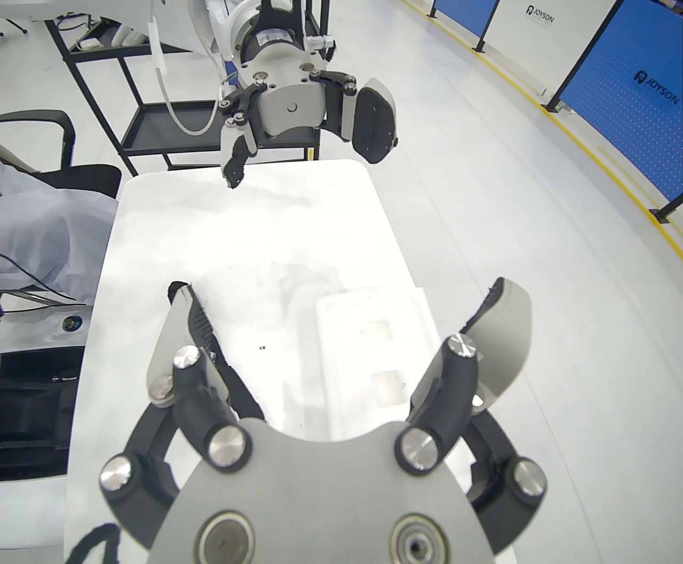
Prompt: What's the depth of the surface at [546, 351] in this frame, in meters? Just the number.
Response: 1.124

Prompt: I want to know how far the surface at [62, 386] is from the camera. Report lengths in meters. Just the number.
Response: 0.635

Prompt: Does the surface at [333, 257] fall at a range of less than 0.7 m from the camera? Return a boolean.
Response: True

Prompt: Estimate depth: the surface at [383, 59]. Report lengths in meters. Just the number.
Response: 2.511

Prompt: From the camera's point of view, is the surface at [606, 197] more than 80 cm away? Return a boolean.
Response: True

